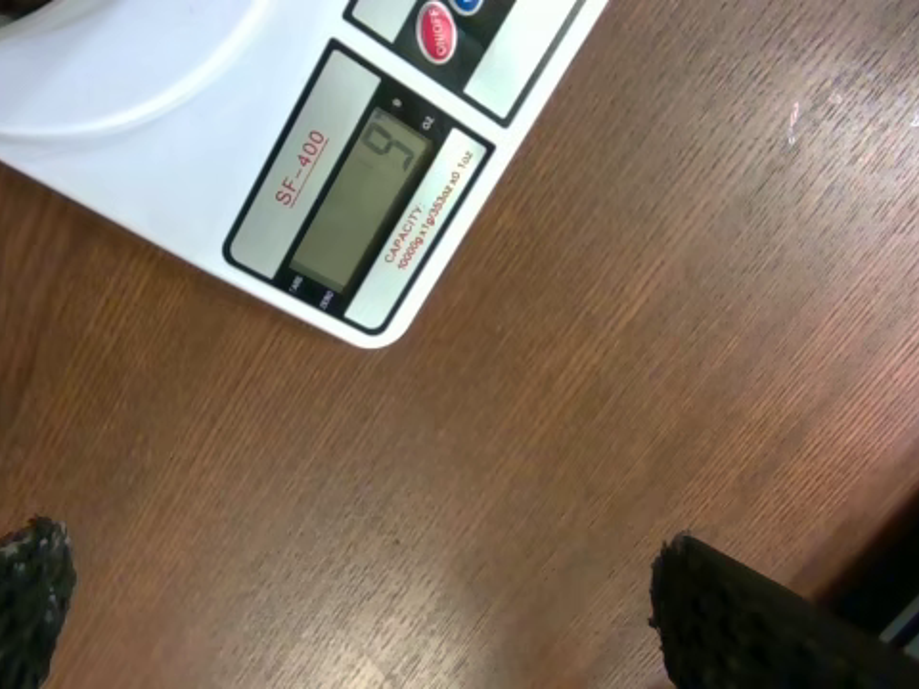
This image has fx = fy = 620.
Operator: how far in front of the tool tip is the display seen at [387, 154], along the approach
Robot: 11.4 centimeters
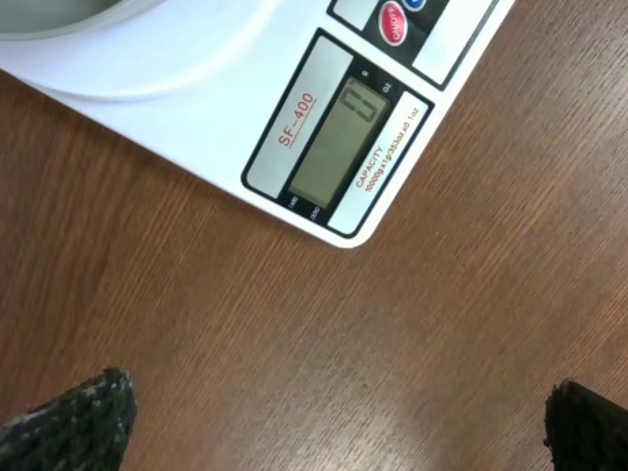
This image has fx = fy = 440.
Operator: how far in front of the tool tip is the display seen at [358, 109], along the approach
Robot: 11.4 centimeters
